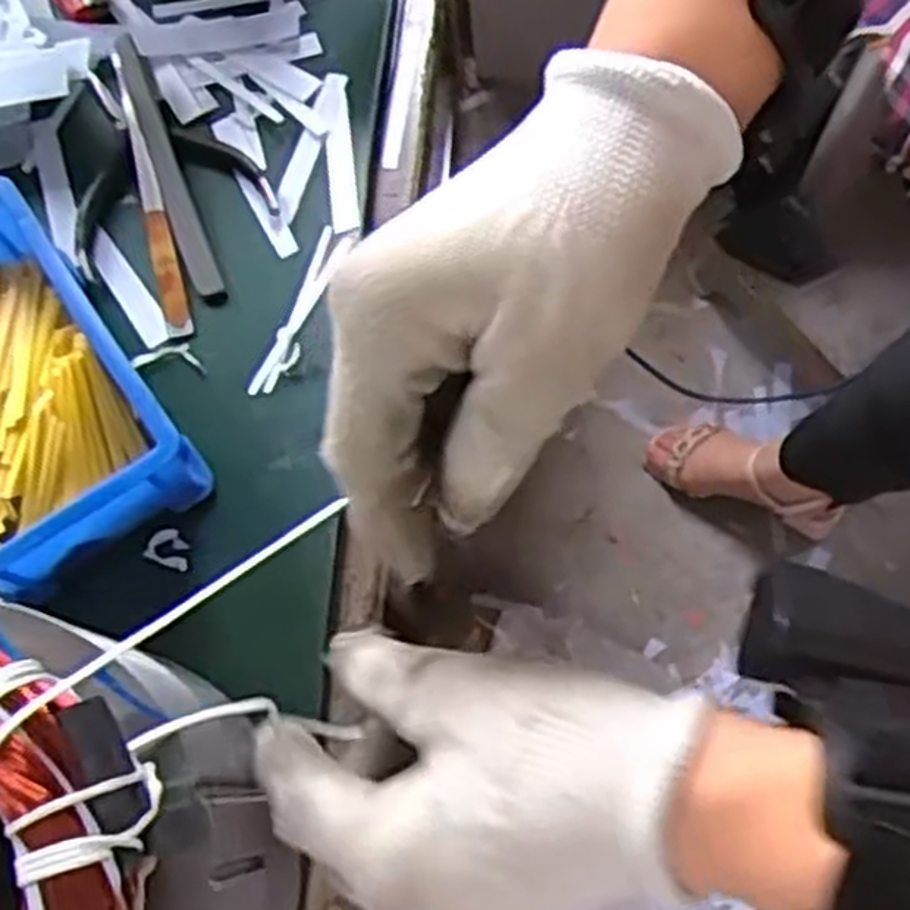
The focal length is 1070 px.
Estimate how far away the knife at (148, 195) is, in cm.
47.0
